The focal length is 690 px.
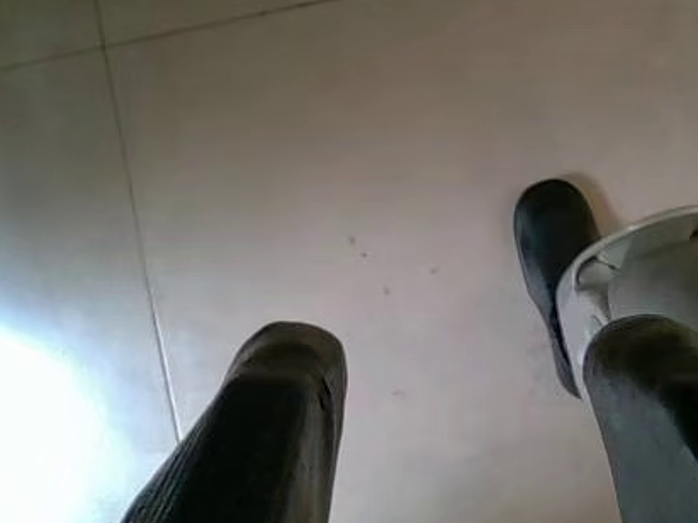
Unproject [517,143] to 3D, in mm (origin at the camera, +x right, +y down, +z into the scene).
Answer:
(148, -103, 603)

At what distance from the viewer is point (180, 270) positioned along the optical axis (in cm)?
67.3

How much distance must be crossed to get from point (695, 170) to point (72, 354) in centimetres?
60.3

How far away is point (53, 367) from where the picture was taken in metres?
0.70

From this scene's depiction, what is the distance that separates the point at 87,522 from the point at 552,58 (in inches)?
24.76

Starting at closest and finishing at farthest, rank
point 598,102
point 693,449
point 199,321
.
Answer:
point 693,449
point 598,102
point 199,321

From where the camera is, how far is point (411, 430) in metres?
0.64

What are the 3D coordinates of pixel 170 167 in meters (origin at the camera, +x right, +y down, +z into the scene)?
(-0.161, -0.085, 0.664)

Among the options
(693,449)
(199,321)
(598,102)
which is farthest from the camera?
(199,321)

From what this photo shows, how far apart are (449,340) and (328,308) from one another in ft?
0.38

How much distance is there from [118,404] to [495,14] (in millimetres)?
505

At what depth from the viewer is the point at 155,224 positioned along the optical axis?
673mm

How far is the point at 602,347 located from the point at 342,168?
1.795 ft

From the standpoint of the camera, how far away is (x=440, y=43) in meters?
0.60

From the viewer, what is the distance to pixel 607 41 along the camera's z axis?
579 mm

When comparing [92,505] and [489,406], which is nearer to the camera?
[489,406]

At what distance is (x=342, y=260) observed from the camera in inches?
25.23

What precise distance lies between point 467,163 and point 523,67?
0.09 meters

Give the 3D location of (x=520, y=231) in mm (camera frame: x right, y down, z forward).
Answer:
(150, -26, 596)

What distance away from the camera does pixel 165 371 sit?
684 millimetres

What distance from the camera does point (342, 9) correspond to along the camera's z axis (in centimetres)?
61.7

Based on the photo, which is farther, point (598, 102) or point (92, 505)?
point (92, 505)
